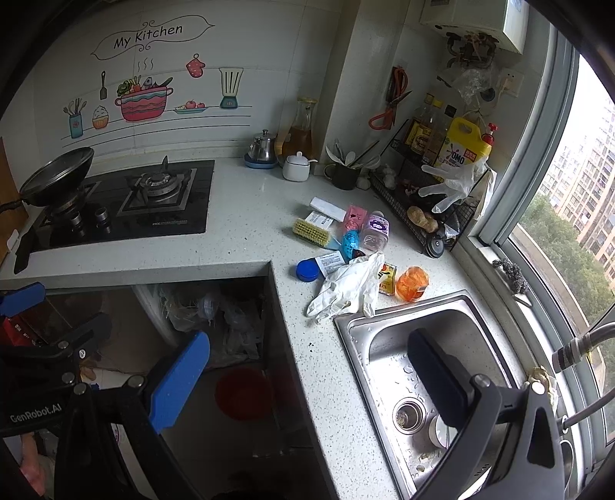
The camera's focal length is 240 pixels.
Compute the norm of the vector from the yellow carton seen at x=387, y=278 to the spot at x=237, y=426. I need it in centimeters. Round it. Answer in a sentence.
The yellow carton seen at x=387, y=278 and the spot at x=237, y=426 sit about 88cm from each other.

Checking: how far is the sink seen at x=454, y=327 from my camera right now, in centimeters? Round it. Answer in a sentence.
From the lens, the sink seen at x=454, y=327 is about 50cm away.

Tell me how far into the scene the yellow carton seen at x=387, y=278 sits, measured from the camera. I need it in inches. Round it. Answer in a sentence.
The yellow carton seen at x=387, y=278 lies at roughly 19in from the camera.

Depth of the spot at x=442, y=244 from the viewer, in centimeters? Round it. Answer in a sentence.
The spot at x=442, y=244 appears at a camera distance of 59cm.

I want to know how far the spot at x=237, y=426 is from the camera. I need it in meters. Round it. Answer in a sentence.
From the lens, the spot at x=237, y=426 is about 0.80m away.

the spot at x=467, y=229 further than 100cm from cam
No.

